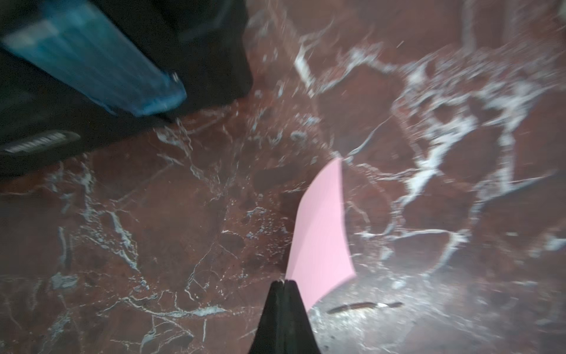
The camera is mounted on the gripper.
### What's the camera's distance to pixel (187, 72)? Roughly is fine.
14 centimetres

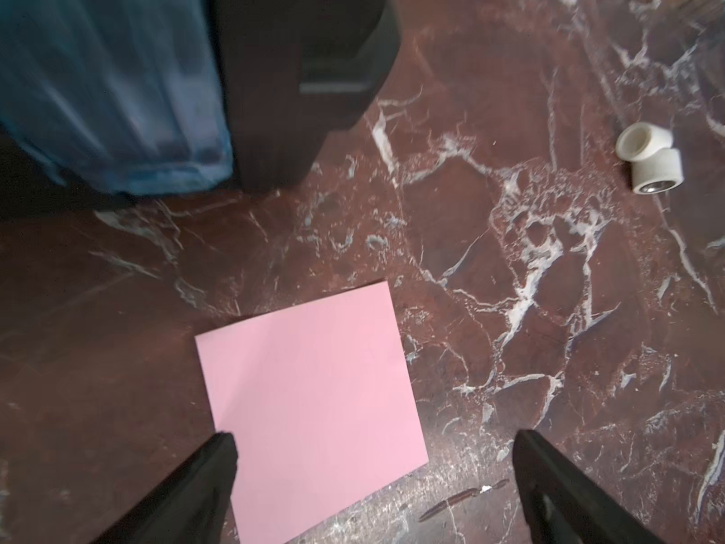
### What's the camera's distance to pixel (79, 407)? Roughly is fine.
15 centimetres

